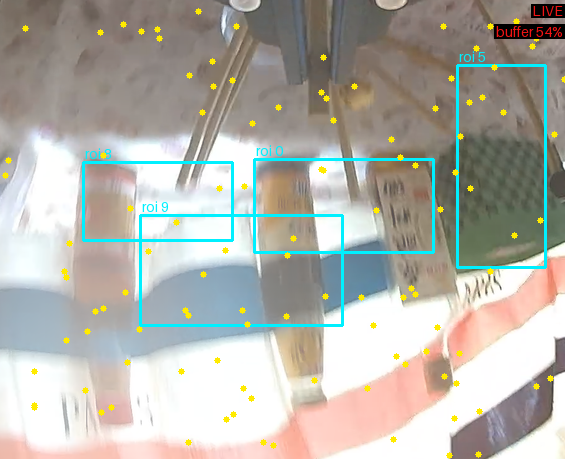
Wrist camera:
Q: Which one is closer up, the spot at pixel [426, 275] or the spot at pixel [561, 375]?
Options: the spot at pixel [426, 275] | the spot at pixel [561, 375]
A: the spot at pixel [426, 275]
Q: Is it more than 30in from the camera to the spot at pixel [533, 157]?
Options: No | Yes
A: No
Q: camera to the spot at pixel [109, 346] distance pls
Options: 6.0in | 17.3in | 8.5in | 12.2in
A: 12.2in
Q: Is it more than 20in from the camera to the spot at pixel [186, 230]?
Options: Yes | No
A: No
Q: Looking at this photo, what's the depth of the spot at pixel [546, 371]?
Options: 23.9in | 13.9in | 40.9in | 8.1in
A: 13.9in
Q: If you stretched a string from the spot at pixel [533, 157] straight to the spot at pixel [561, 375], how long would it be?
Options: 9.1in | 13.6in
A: 13.6in
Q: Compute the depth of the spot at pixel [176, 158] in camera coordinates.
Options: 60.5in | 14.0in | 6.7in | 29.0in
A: 14.0in
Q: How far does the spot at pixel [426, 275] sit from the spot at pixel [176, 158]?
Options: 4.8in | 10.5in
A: 10.5in
